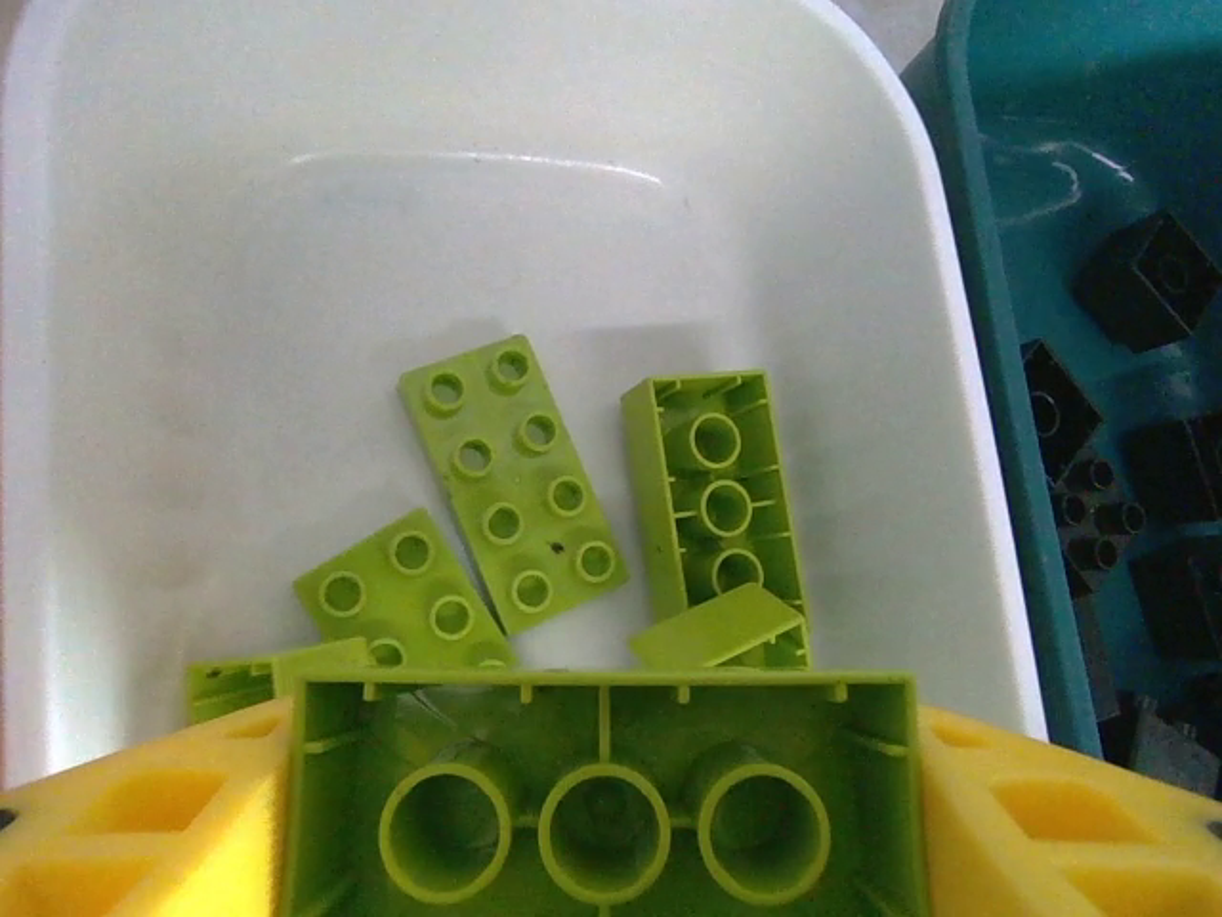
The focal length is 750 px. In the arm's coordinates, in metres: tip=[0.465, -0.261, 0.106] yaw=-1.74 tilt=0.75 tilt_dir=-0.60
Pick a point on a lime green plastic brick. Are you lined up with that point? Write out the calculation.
Lime green plastic brick: at (482, 405)
Going straight down, the gripper lands at: (604, 739)
Offset right in the picture ≈ -0.003 m
Offset up in the picture ≈ 0.062 m
Picture right, in the arm's axes = (cos(yaw), sin(yaw)) = (cos(-1.74), sin(-1.74)) = (-0.168, -0.986)
Picture up, in the arm's axes = (-sin(yaw), cos(yaw)) = (0.986, -0.168)
Move = offset right × picture right + offset up × picture up = -0.003 × (-0.168, -0.986) + 0.062 × (0.986, -0.168) = (0.062, -0.007) m
New position = tip + move = (0.465, -0.261) + (0.062, -0.007) = (0.527, -0.268) m
Length of the move = √(0.062² + (-0.007)²) = 0.062 m
Lined up (within 0.02 m)? 0.062 ≥ 0.02, so no
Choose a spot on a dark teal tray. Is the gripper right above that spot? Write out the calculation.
Dark teal tray: at (1072, 113)
Going straight down, the gripper lands at: (604, 739)
Offset right in the picture ≈ 0.185 m
Offset up in the picture ≈ 0.179 m
Picture right, in the arm's axes = (cos(yaw), sin(yaw)) = (cos(-1.74), sin(-1.74)) = (-0.168, -0.986)
Picture up, in the arm's axes = (-sin(yaw), cos(yaw)) = (0.986, -0.168)
Move = offset right × picture right + offset up × picture up = 0.185 × (-0.168, -0.986) + 0.179 × (0.986, -0.168) = (0.145, -0.212) m
New position = tip + move = (0.465, -0.261) + (0.145, -0.212) = (0.610, -0.473) m
Length of the move = √(0.145² + (-0.212)²) = 0.257 m
Lined up (within 0.02 m)? 0.257 ≥ 0.02, so no
